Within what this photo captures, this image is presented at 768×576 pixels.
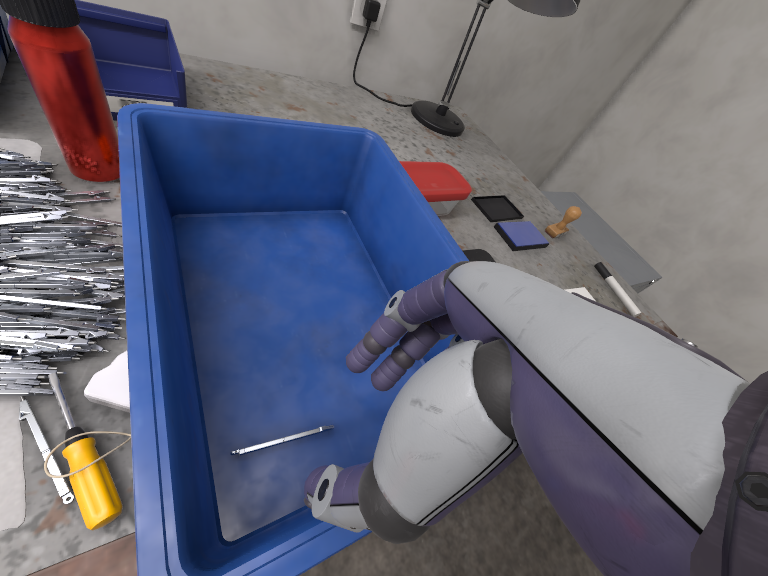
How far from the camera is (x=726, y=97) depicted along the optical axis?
115.2 cm

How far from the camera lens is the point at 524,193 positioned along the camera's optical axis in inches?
33.75

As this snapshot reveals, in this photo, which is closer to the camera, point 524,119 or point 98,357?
point 98,357

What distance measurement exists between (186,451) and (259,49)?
3.055ft

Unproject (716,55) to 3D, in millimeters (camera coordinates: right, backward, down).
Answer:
(1187, -1160, -830)

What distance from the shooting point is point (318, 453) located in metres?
0.319

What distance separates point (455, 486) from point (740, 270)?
66.34 inches

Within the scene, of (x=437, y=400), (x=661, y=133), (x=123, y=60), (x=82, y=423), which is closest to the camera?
(x=437, y=400)

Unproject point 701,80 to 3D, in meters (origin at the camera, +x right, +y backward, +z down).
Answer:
(1.174, -1.201, -0.767)

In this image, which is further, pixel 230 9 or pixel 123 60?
pixel 230 9

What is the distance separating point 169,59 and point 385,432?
0.838 metres

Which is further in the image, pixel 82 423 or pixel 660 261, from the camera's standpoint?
pixel 660 261

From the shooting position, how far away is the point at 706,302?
126.8 cm

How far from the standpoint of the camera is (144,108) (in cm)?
33.9

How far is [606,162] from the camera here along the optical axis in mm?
1503

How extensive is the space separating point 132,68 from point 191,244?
464 millimetres

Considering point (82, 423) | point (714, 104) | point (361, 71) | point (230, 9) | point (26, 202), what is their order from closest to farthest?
point (82, 423), point (26, 202), point (230, 9), point (361, 71), point (714, 104)

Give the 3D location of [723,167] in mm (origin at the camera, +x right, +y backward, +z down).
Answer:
(1234, -1181, -438)

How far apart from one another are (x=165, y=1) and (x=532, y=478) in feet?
5.389

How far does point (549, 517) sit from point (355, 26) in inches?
61.71

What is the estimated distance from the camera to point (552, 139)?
1.520 m

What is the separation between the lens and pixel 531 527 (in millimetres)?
1021

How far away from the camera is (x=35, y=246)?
33.7 centimetres
